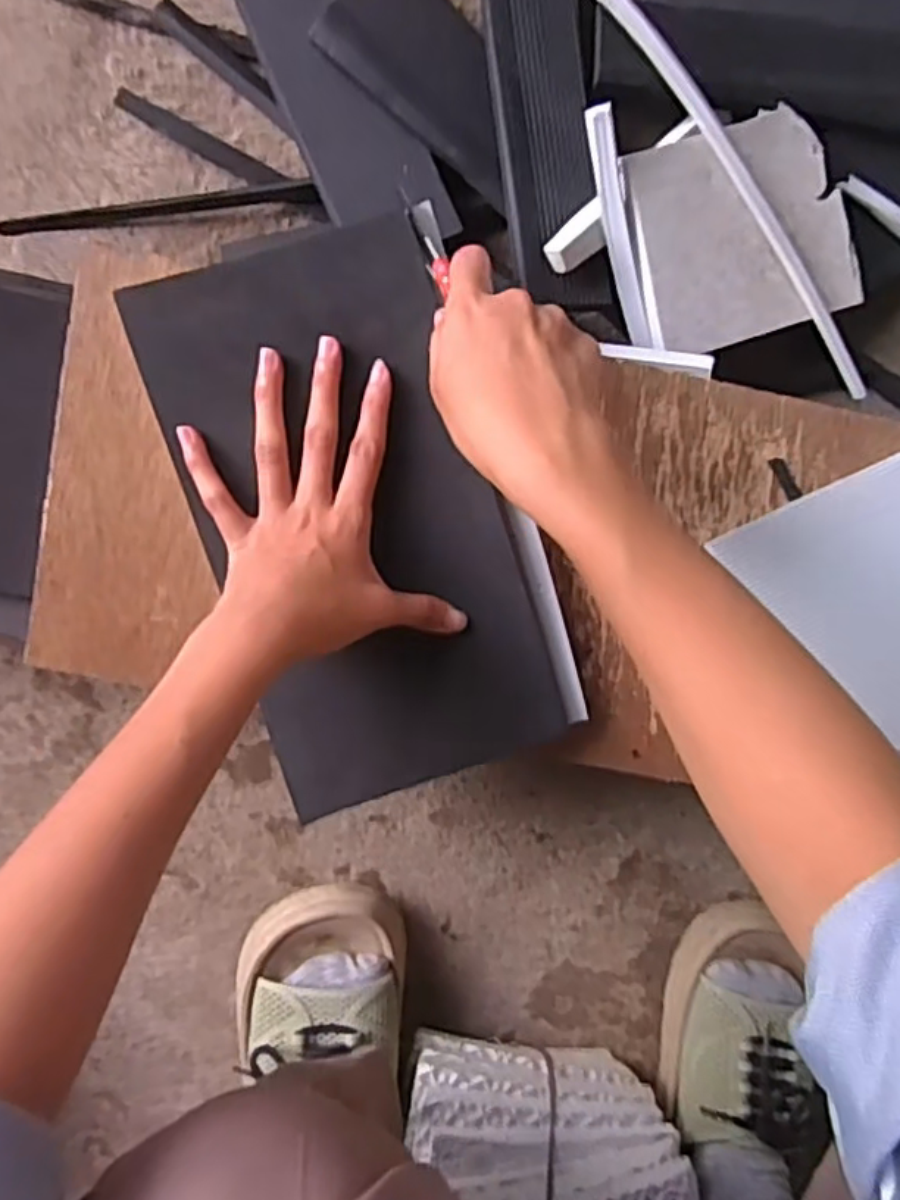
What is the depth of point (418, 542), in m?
0.429
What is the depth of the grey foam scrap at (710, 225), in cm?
47.1
